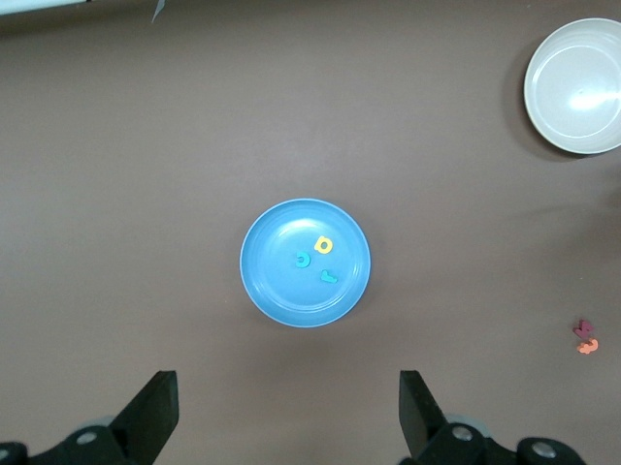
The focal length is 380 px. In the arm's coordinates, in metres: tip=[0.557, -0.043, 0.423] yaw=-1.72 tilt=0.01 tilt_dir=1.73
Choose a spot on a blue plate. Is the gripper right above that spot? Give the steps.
Blue plate: pixel (305, 259)
Going straight down, the gripper lands at: (310, 251)
Error right in the picture ≈ -0.009 m
Error up in the picture ≈ -0.010 m
Picture right, in the arm's axes = (cos(yaw), sin(yaw)) = (cos(-1.72), sin(-1.72)) = (-0.149, -0.989)
Picture up, in the arm's axes = (-sin(yaw), cos(yaw)) = (0.989, -0.149)
Move = error right × picture right + error up × picture up = -0.009 × (-0.149, -0.989) + (-0.010) × (0.989, -0.149) = (-0.009, 0.010) m
New position = tip + move = (0.557, -0.043) + (-0.009, 0.010) = (0.548, -0.033) m
Length of the move = √((-0.009)² + 0.010²) = 0.013 m
Lined up (within 0.02 m)? 0.013 < 0.02, so yes
